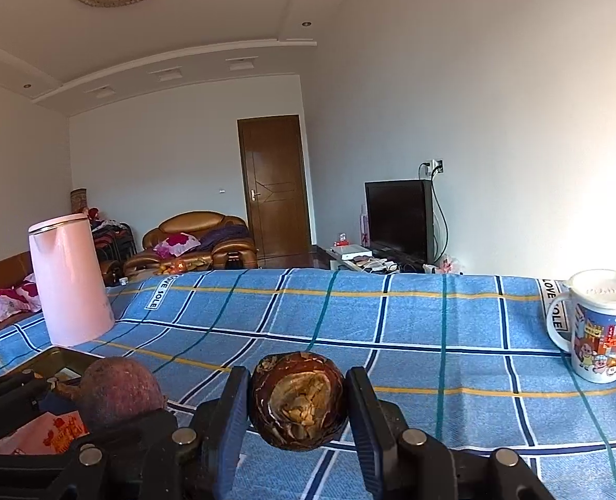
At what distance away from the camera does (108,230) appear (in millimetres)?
3568

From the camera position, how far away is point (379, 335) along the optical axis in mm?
361

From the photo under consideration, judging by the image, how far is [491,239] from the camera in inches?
50.96

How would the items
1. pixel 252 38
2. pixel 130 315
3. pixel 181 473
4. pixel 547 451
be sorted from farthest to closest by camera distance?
pixel 252 38 > pixel 130 315 > pixel 547 451 > pixel 181 473

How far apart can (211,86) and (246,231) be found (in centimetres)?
225.5

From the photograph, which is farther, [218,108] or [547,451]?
[218,108]

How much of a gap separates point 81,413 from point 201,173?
4.429 meters

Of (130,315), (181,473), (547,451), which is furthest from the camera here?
(130,315)

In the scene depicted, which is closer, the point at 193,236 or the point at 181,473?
the point at 181,473

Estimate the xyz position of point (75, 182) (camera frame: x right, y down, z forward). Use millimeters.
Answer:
(-3348, -1127, 3698)

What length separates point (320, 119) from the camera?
3678 millimetres

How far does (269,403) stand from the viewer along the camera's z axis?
0.098m

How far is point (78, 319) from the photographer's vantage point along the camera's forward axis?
1.382 ft

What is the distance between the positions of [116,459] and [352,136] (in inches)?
117.51

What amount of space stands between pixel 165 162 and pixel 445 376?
14.764ft

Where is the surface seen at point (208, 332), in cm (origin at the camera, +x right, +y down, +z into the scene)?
(-14.0, 11.5, 42.2)

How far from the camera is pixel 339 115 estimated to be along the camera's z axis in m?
3.033

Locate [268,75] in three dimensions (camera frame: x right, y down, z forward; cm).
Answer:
(-54.8, -260.0, 417.9)

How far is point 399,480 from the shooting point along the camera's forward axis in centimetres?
6.0

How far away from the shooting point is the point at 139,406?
0.116 meters

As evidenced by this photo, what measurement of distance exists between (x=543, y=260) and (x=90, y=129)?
17.011ft

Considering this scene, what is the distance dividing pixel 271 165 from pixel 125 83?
242.0cm

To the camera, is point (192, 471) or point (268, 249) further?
point (268, 249)
